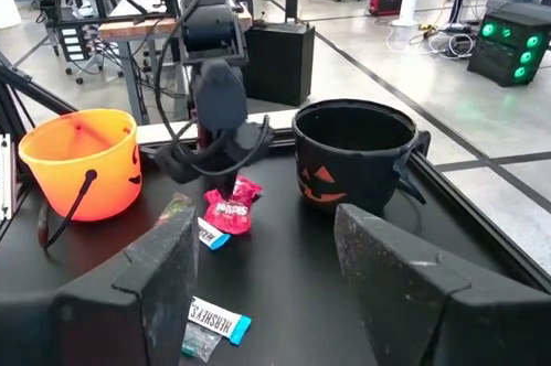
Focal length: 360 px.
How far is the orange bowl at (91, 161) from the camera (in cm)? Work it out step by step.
Real size ≈ 14.9 cm
Opposite edges: (38, 185), (139, 160)
Size in the image = sqrt((139 - 38)^2 + (185 - 160)^2) = 104 px
Depth = focal length * real size / size in the image = 360 * 14.9 / 104 = 51.6 cm
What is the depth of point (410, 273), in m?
0.069
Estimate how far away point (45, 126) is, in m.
0.583
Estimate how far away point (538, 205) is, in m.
1.718
